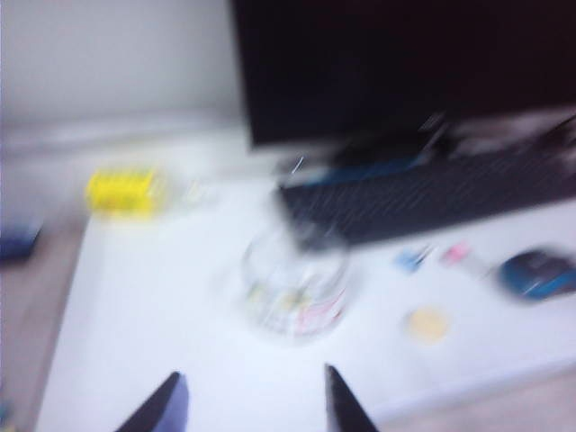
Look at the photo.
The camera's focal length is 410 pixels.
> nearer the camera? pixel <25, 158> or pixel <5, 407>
That would be pixel <5, 407>.
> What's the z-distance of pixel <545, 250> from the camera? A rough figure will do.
It's roughly 45 centimeters from the lens.
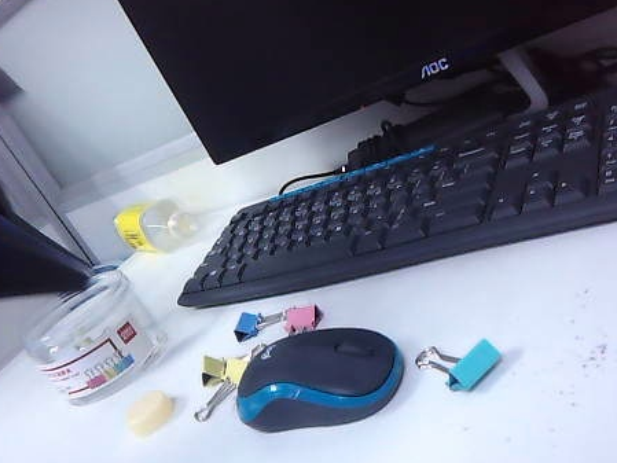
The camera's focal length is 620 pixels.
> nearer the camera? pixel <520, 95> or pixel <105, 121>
That would be pixel <520, 95>.
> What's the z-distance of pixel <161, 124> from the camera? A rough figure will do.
It's roughly 83 centimeters from the lens.
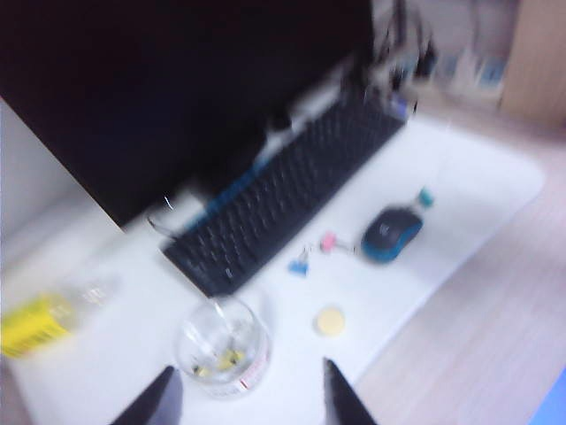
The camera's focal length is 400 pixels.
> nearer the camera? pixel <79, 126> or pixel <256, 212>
That would be pixel <79, 126>.
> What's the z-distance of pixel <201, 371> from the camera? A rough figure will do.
It's roughly 45 centimeters from the lens.
